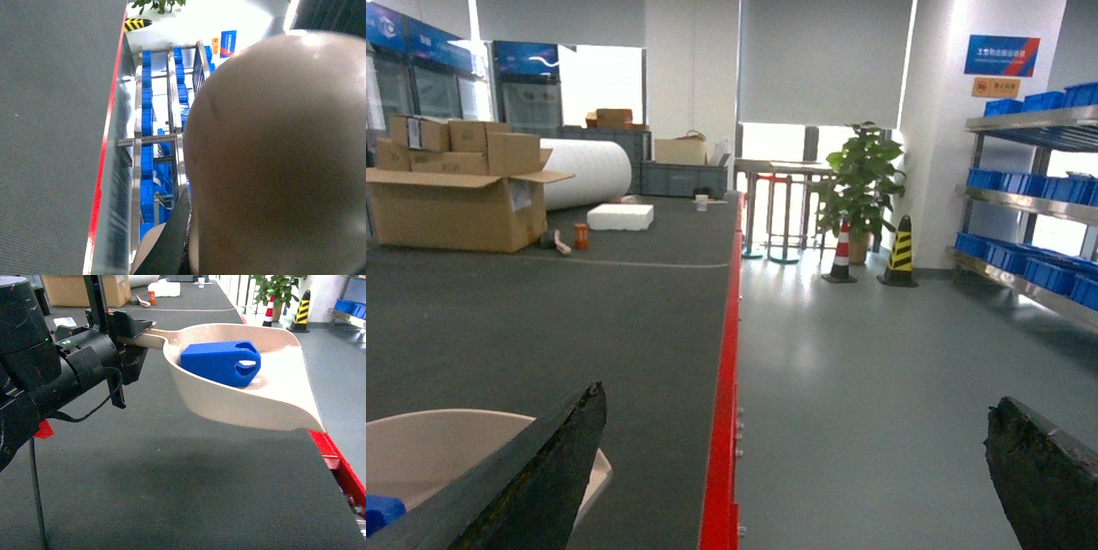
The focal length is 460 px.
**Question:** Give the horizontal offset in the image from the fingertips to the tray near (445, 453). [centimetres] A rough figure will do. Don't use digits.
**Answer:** left: twenty-three centimetres

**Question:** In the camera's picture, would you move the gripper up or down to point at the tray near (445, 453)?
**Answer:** down

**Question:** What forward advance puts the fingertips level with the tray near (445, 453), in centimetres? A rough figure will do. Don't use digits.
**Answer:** fifteen centimetres

